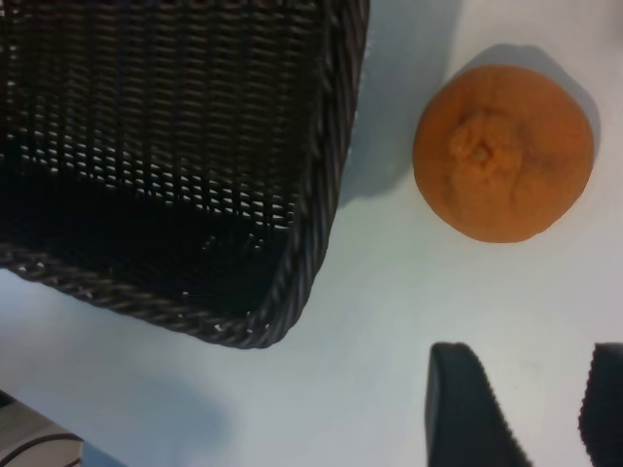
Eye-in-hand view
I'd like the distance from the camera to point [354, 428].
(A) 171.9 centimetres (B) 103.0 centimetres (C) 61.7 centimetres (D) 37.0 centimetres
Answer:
(D) 37.0 centimetres
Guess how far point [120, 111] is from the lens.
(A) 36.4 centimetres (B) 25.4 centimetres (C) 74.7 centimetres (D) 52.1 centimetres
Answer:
(A) 36.4 centimetres
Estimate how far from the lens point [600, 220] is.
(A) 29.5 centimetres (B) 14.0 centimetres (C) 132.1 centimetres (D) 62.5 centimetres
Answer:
(A) 29.5 centimetres
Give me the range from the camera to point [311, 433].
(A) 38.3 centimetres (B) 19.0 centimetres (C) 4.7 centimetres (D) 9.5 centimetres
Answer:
(A) 38.3 centimetres
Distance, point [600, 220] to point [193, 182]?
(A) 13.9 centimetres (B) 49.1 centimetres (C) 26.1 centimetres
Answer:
(C) 26.1 centimetres
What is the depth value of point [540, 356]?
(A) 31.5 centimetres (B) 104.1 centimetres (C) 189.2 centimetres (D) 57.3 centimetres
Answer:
(A) 31.5 centimetres
